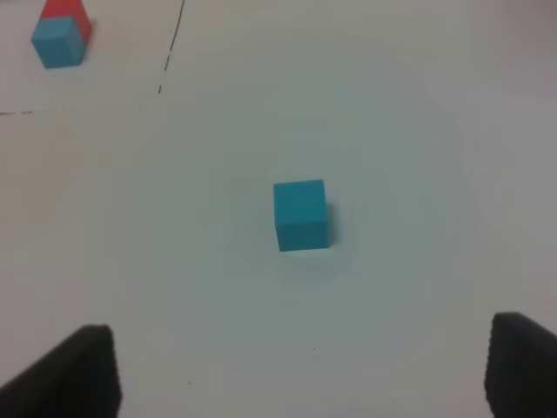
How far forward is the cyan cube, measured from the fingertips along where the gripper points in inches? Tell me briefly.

10.8 inches or so.

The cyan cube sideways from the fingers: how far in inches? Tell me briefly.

Probably 0.8 inches to the right.

